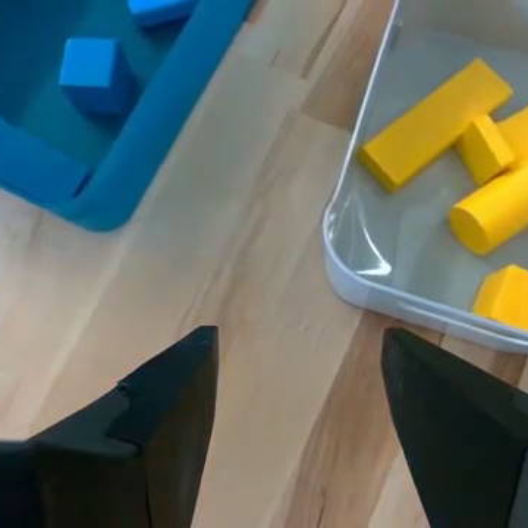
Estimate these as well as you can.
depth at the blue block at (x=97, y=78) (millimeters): 258
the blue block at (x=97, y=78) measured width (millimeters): 42
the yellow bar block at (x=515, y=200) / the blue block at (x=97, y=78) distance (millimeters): 229
